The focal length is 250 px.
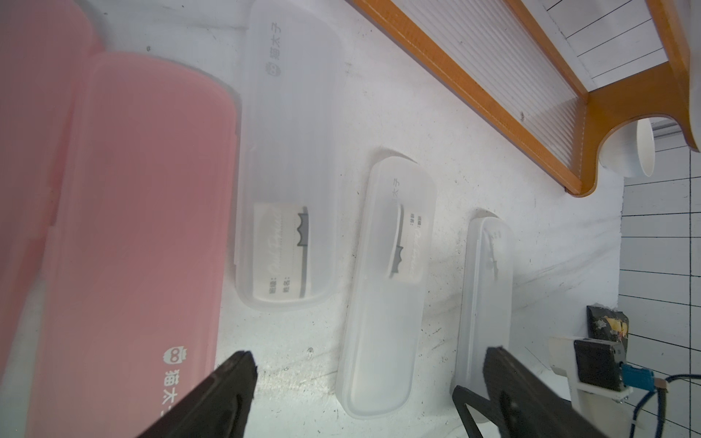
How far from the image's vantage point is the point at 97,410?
12.8 centimetres

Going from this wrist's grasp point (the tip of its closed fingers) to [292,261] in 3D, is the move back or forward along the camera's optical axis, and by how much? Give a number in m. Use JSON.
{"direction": "forward", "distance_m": 0.096}

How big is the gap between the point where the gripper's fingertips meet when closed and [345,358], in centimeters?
13.2

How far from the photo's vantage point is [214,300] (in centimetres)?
15.8

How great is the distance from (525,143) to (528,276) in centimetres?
18.2

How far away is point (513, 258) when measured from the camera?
351 millimetres

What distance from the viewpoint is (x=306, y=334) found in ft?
0.644

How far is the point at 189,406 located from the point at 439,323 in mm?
257

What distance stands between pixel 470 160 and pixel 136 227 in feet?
1.059

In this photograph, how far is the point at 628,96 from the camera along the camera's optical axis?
409mm

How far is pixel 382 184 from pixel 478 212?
161 millimetres

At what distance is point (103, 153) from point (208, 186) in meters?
0.050

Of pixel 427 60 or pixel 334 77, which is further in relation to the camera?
pixel 427 60

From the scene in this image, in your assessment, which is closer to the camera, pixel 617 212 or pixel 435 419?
pixel 435 419

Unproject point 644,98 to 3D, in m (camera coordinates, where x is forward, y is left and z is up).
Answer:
(0.389, -0.450, 0.181)

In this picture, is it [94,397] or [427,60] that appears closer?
[94,397]

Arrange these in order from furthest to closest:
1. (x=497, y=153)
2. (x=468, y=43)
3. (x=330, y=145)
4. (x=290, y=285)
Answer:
(x=497, y=153) > (x=468, y=43) > (x=330, y=145) > (x=290, y=285)

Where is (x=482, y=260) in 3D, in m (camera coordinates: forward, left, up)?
(0.312, -0.154, -0.048)

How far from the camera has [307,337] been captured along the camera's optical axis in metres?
0.197

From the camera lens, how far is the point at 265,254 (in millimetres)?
181

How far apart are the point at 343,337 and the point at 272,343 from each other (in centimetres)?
6.0

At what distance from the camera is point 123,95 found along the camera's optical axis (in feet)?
0.451

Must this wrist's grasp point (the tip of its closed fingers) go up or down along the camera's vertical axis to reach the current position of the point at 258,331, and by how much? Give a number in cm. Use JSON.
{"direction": "down", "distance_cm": 2.6}

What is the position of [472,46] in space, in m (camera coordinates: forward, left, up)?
(0.306, -0.139, 0.203)

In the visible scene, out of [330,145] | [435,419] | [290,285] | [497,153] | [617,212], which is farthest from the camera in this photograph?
[617,212]

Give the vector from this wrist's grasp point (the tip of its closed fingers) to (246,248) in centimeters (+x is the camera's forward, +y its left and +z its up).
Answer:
(7.9, 8.1, 3.1)

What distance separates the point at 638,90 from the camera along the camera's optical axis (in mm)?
398
